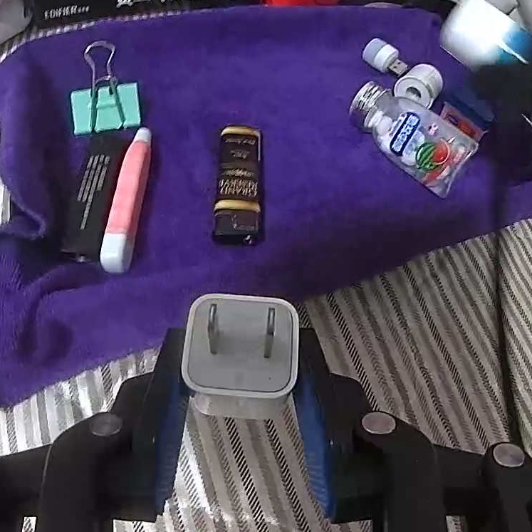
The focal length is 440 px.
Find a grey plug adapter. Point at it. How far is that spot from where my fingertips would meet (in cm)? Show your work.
Where the fingertips would meet: pixel (238, 342), depth ≈ 13.1 cm
Grey plug adapter: pixel (240, 348), depth ≈ 10.2 cm
Forward = object depth − fingertip depth = 10.2 − 13.1 = -2.9 cm
Right of the fingertips ≈ 0.0 cm
Down from the fingertips ≈ -0.6 cm
Straight-line distance = √(forward² + right² + down²) = √((-2.9)² + 0.0² + (-0.6)²) = 3.0 cm
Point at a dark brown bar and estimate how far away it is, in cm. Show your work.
Pixel: (240, 184)
Edge pixels: (216, 184), (263, 186)
Size in pixels = √((263 − 216)² + (186 − 184)²) = 47 px
Physical size ≈ 2.4 cm
Distance = focal length × physical size ÷ size in pixels = 440 × 2.4 ÷ 47 = 22.5 cm
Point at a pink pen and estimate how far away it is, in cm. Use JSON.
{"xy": [127, 199], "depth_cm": 20.8}
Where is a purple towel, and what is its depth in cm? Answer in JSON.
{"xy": [304, 70], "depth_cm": 30.9}
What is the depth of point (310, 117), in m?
0.278
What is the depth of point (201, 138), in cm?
25.6
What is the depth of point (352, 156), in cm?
26.1
